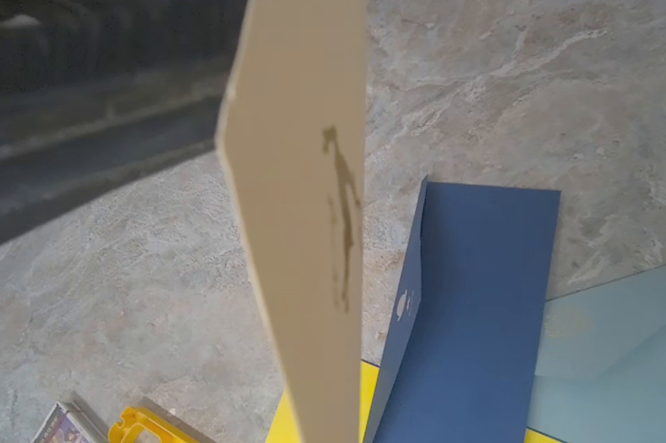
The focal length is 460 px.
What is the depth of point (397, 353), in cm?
37.2
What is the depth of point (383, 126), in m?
0.438
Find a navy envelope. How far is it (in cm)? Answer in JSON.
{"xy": [448, 417], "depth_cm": 34.5}
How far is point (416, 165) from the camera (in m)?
0.416
